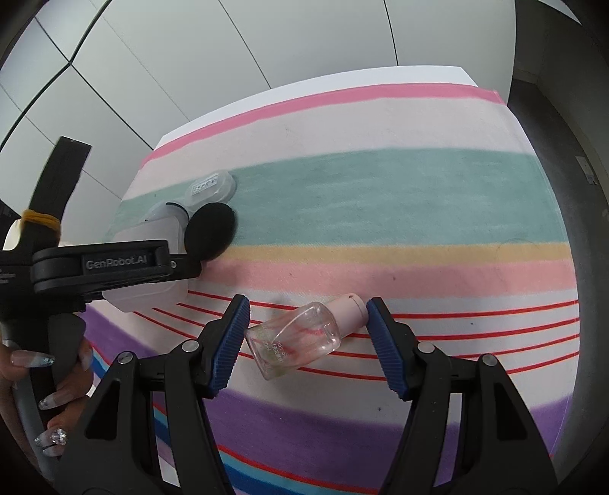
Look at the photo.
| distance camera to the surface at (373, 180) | 16.5 cm. |
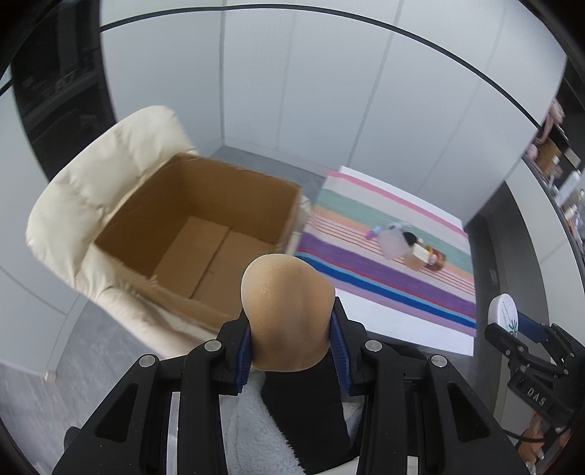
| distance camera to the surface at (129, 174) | 43.2 cm. |
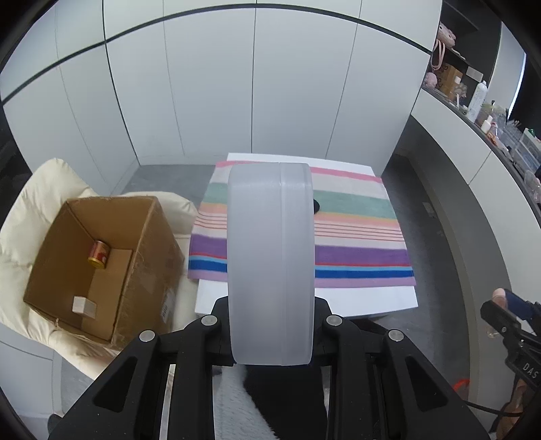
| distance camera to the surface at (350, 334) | 6.7 cm. |
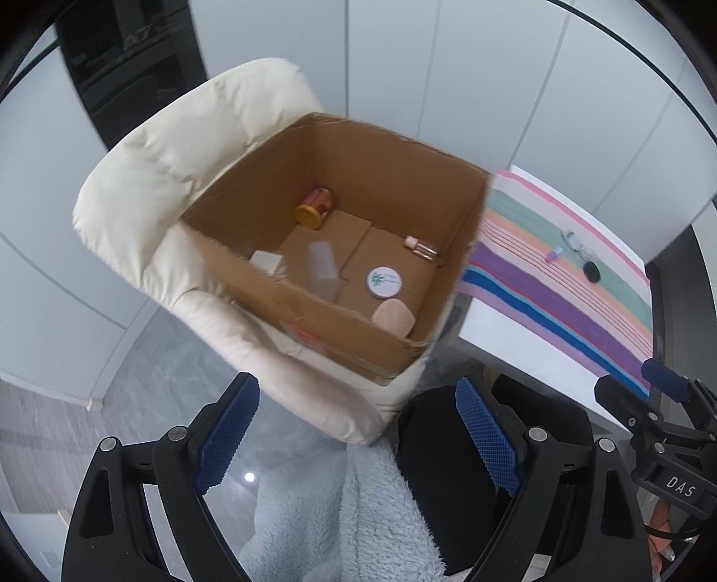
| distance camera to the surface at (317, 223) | 48.4 cm. |
